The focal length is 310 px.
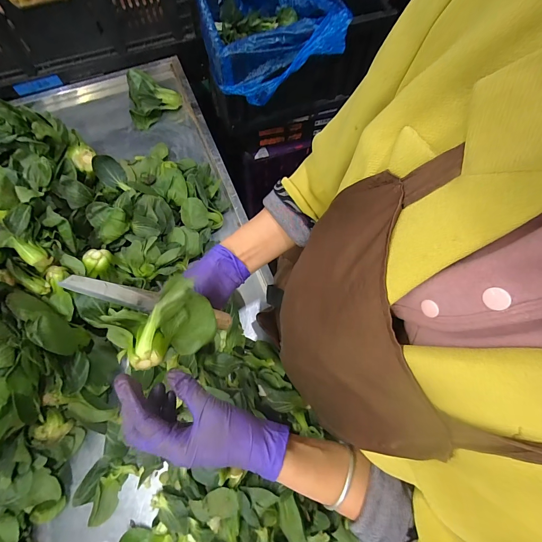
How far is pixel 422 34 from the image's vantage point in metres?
0.205

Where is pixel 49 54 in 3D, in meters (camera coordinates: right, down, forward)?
(-0.490, -0.477, 0.679)

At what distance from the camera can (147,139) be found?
709 millimetres

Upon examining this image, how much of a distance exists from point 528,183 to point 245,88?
2.178 feet

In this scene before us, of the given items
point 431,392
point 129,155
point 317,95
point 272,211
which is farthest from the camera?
point 317,95

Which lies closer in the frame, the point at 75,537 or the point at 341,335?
the point at 341,335

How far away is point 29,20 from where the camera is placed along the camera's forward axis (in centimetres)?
62.1

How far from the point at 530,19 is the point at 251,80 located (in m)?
0.617

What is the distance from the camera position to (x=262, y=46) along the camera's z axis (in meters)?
0.620

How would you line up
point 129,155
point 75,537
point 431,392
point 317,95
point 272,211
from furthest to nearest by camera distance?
1. point 317,95
2. point 129,155
3. point 75,537
4. point 272,211
5. point 431,392

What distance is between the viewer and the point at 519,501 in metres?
0.159

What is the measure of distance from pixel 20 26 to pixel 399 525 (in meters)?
1.021

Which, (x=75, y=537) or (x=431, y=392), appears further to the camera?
(x=75, y=537)

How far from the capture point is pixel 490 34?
16.1 centimetres

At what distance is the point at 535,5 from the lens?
0.481ft

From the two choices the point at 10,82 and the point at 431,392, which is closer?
the point at 431,392

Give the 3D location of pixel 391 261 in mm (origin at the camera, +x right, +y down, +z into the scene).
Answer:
(78, -6, 198)

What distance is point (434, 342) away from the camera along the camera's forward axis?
0.200 meters

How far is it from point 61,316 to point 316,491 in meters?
0.444

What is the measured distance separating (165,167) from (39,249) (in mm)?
291

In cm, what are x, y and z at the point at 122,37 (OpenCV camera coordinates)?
(-34.1, -53.5, 70.5)

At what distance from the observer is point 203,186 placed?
63.6cm

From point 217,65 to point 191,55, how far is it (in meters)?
0.240
